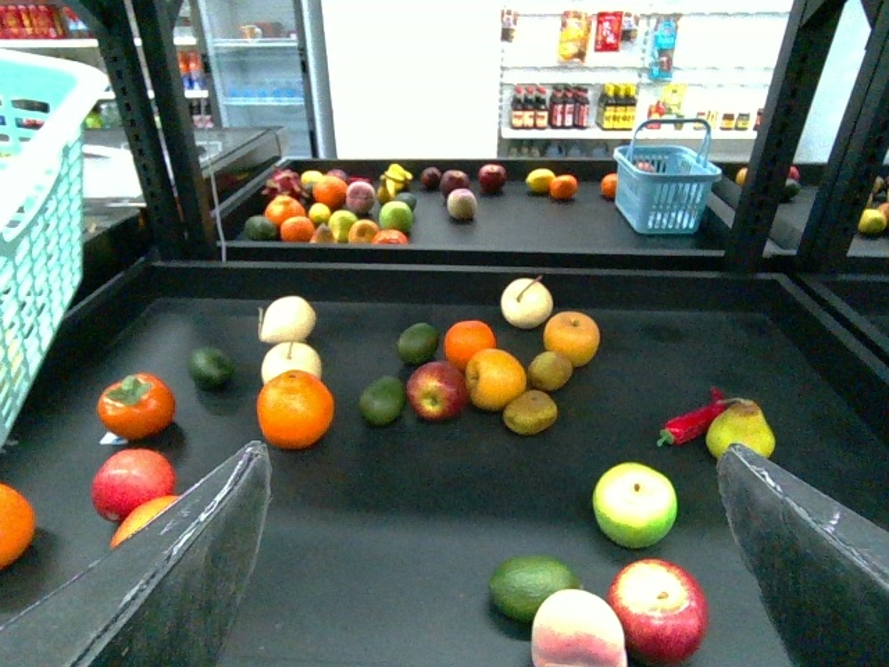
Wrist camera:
red apple in frame - yes
